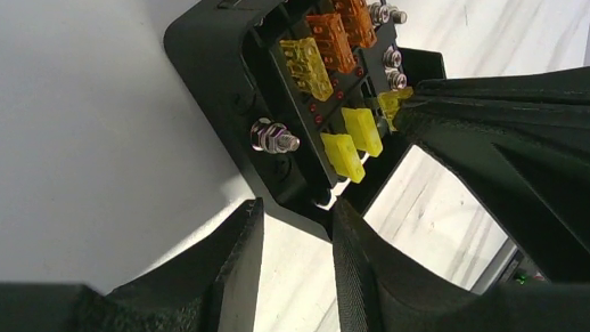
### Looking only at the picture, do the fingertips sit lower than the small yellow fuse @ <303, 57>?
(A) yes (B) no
A

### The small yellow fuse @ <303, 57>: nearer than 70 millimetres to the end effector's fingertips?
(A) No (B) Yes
B

